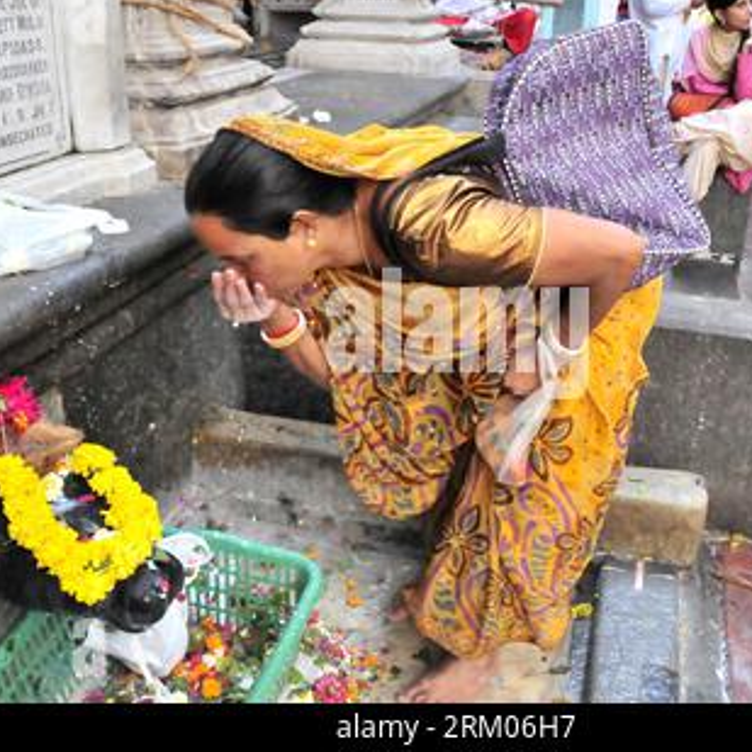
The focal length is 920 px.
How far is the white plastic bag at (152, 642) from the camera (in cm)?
194.6
